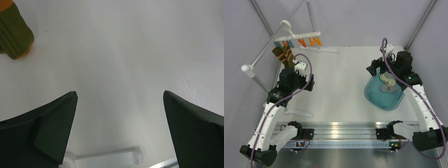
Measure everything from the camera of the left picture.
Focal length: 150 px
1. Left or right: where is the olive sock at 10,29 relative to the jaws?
I'm going with left.
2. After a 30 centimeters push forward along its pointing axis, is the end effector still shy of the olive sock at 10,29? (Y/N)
N
